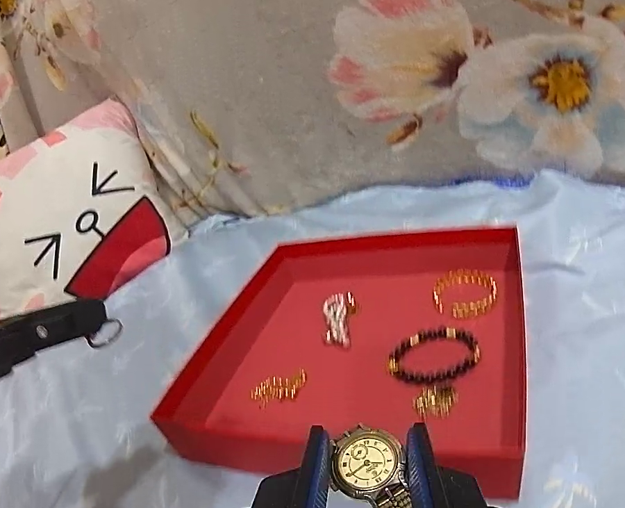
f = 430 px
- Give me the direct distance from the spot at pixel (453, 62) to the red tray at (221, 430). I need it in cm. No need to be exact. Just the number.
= 42
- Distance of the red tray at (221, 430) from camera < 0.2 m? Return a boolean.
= False
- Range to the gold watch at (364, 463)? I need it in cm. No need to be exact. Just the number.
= 11
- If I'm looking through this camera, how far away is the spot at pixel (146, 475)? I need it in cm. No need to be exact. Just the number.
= 28
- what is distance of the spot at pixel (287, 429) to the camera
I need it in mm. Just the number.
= 292
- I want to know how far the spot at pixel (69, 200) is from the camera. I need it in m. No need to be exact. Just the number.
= 0.58
